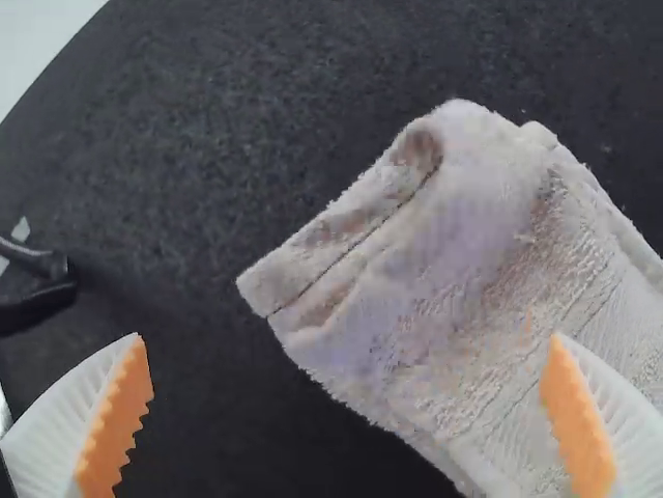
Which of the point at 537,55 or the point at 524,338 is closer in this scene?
the point at 524,338

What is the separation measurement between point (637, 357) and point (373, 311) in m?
0.090

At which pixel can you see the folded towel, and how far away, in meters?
(445, 281), 0.168 meters

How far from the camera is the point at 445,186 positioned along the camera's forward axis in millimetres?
163

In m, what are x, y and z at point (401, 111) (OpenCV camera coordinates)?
(0.025, -0.061, 0.226)

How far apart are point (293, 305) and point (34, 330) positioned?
0.194 metres

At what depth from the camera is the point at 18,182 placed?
31.2cm

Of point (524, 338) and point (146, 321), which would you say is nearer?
point (524, 338)

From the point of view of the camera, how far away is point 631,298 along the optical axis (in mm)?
165

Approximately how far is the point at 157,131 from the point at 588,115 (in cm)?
20.5

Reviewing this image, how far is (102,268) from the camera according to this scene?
0.267 metres

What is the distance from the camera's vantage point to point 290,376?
0.715ft

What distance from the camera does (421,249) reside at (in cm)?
16.4

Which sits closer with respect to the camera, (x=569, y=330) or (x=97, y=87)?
(x=569, y=330)

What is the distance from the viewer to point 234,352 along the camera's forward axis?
0.751ft

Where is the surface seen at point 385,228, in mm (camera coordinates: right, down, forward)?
(14, -10, 166)

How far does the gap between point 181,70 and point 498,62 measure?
163 mm

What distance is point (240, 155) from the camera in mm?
250
